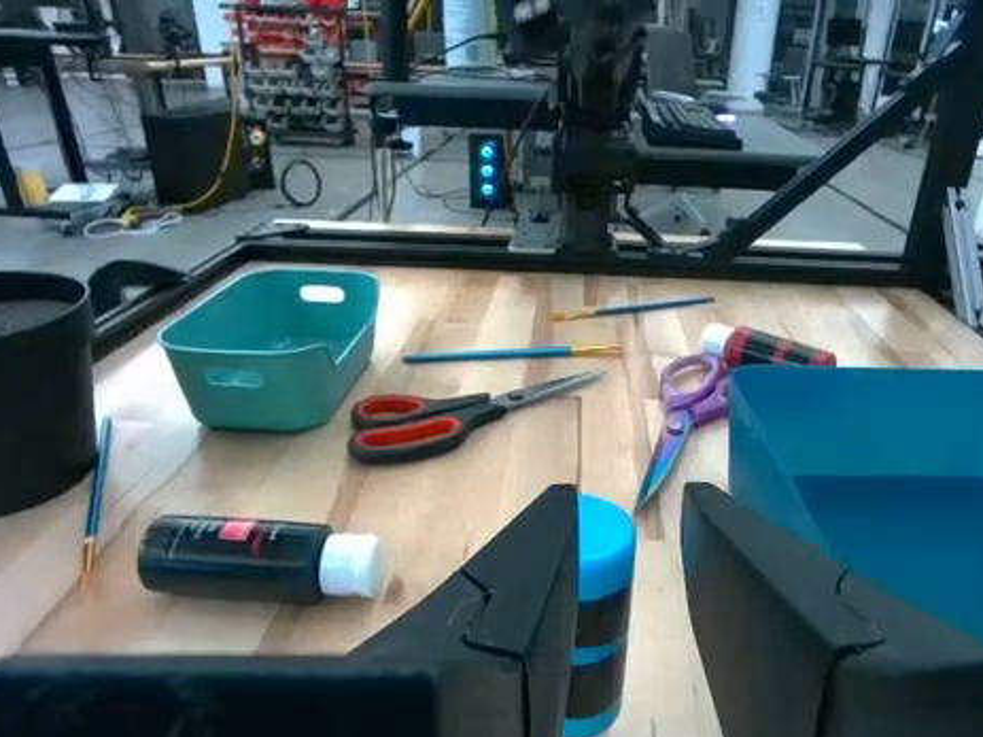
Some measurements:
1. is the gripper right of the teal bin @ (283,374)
Yes.
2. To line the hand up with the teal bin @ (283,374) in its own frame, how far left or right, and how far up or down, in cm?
Move the gripper 17.8 cm left and 7.3 cm down.
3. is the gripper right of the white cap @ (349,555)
Yes.
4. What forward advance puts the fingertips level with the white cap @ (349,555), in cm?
Still 15.3 cm.
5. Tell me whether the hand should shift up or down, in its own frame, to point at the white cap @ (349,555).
Move down.
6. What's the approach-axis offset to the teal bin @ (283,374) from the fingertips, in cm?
I'd say 28.1 cm.
